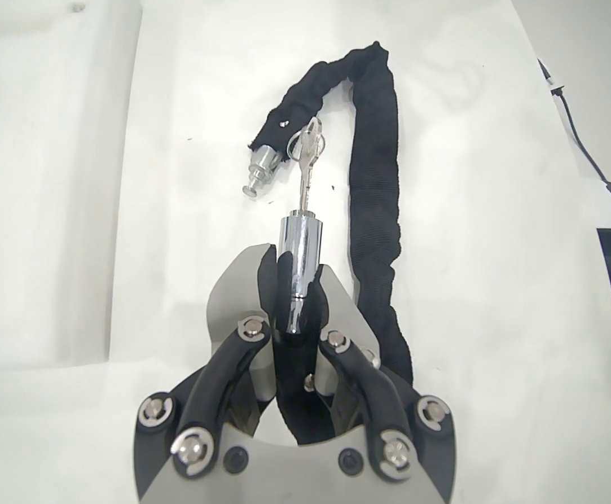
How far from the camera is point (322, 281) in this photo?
0.110 m

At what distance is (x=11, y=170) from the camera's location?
0.143m

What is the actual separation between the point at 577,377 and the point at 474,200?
151 millimetres

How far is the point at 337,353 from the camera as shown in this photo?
8.0 cm

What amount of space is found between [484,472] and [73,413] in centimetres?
25.5

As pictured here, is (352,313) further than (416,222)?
No

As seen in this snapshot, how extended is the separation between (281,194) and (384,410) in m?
0.159

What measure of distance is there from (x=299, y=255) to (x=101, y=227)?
0.133m

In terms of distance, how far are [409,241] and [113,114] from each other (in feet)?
0.752

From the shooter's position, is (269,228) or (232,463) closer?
(232,463)

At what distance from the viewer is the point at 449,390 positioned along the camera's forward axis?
171mm

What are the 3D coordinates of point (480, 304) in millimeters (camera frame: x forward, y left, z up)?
(191, -124, -37)

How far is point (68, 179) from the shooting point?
0.139 metres

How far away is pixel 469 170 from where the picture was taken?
22.3cm

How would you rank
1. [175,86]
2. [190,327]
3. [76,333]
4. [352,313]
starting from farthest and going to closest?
[175,86] > [190,327] > [76,333] > [352,313]

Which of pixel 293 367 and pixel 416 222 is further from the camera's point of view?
pixel 416 222

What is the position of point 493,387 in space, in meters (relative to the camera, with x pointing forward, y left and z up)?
(0.175, -0.127, -0.091)

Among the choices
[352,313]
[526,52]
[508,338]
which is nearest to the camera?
[352,313]

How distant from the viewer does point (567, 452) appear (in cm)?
16.6

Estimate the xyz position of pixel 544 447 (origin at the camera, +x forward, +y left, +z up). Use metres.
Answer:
(0.166, -0.163, -0.131)

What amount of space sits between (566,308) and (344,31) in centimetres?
29.6

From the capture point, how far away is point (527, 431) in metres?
0.168

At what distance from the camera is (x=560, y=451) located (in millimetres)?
166
